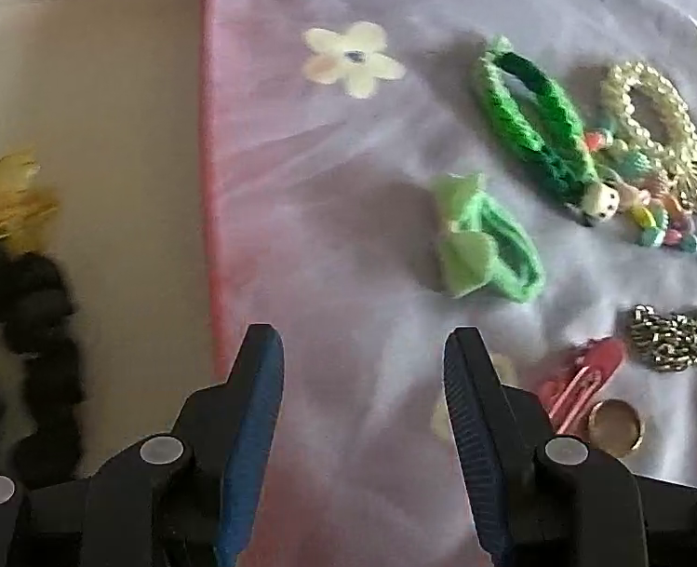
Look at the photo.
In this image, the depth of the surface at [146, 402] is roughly one hundred sixty-five millimetres.
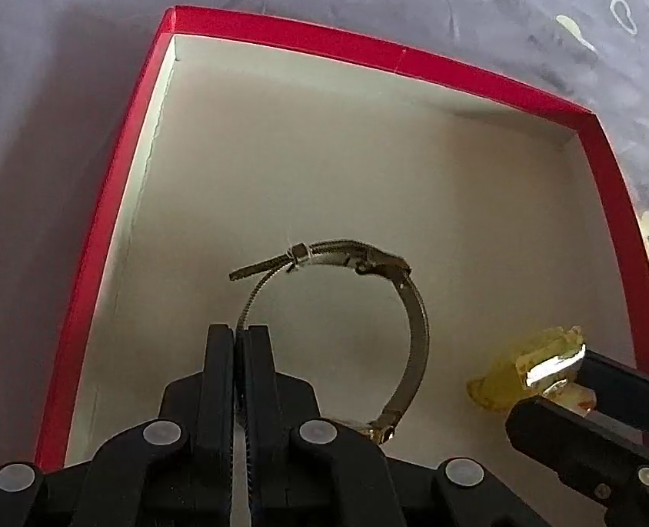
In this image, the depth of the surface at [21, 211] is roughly one hundred twenty-three millimetres.
